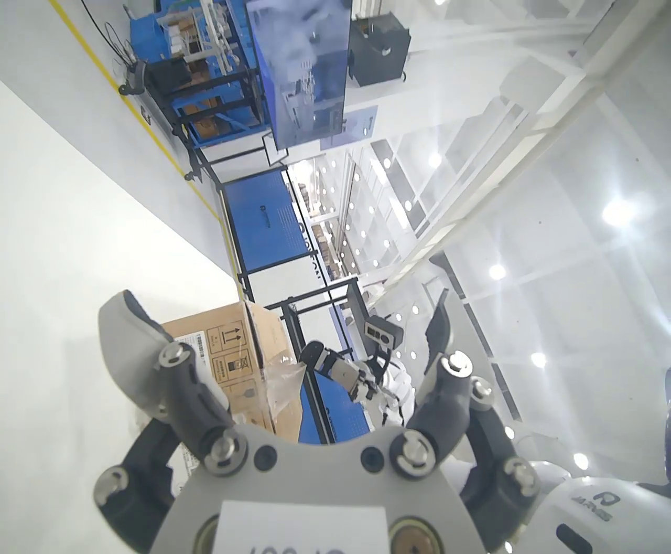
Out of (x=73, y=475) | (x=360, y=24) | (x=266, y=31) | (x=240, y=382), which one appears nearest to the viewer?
(x=73, y=475)

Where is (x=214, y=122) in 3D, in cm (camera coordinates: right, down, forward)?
(-117.9, -177.1, 272.1)

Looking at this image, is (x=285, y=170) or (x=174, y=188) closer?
(x=174, y=188)

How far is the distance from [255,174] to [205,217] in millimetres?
1268

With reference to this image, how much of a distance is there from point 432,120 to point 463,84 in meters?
0.57

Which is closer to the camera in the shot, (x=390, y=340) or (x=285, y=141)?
(x=390, y=340)

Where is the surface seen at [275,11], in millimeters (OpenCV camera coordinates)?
(-329, -1972, 1698)

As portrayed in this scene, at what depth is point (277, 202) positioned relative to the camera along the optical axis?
11.841ft

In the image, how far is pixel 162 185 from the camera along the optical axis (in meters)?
1.99

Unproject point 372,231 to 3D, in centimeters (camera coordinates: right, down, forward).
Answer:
(143.4, -139.8, 694.6)

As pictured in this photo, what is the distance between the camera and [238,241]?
355.5cm

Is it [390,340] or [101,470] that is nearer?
[101,470]

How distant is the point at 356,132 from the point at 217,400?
4.04 m

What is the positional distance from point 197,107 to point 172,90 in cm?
35.3

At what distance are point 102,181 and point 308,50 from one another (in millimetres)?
2476

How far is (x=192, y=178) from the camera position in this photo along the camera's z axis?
2587 mm

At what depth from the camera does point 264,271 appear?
3453 millimetres

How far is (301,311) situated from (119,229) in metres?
1.15

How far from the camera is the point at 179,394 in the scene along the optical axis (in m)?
0.08

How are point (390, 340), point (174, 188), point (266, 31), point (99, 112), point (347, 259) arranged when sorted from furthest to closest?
point (347, 259) > point (174, 188) > point (266, 31) > point (99, 112) > point (390, 340)

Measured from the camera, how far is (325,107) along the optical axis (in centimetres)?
258.6

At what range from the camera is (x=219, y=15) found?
2283mm

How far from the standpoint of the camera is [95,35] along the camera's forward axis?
1.45 m
